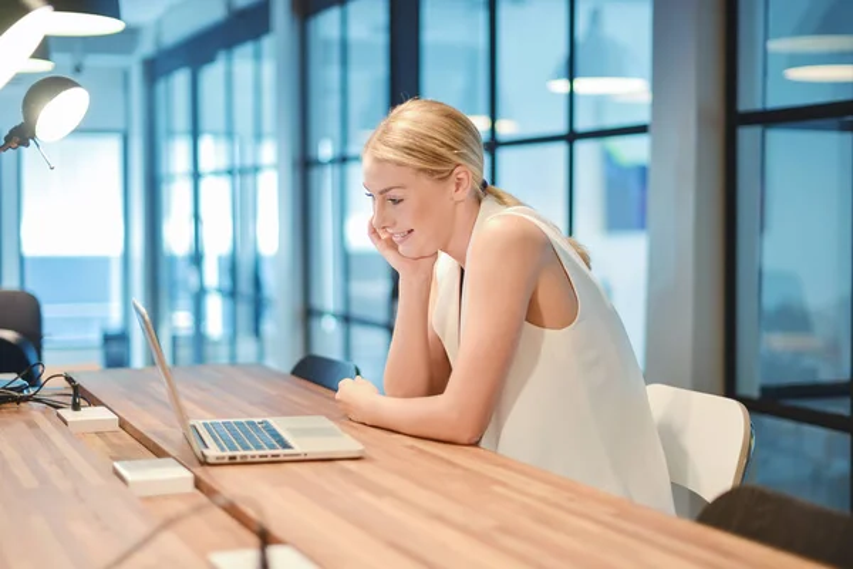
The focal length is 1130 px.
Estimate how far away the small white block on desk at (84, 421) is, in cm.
227.1
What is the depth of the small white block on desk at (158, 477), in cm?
172.4
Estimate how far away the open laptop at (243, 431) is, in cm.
192.7
